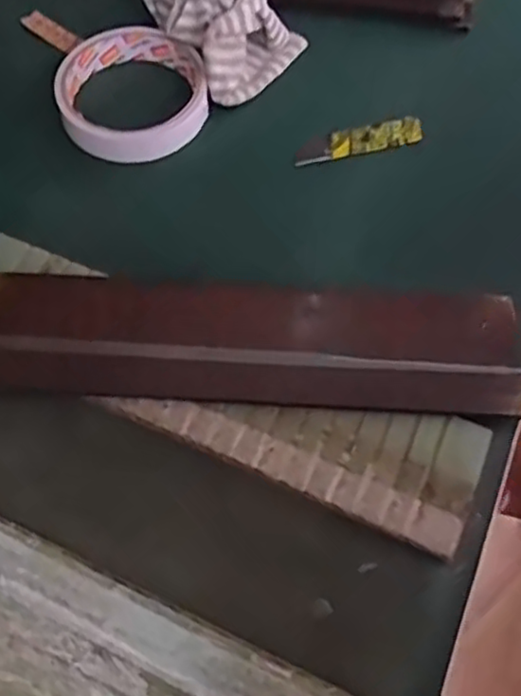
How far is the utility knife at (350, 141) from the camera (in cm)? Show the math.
Opposite edges: (297, 153), (422, 128)
Real size parallel to the image plane ≈ 7.4 cm
Size in pixels = √((422 − 297)² + (153 − 128)²) = 127 px
Focal length ≈ 670 px
Depth = focal length × real size ÷ size in pixels = 670 × 7.4 ÷ 127 = 39.0 cm
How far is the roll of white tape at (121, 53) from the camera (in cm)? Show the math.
Opposite edges: (54, 94), (208, 94)
Real size parallel to the image plane ≈ 9.1 cm
Size in pixels = 208 − 54 = 154 px
Depth = focal length × real size ÷ size in pixels = 670 × 9.1 ÷ 154 = 39.6 cm
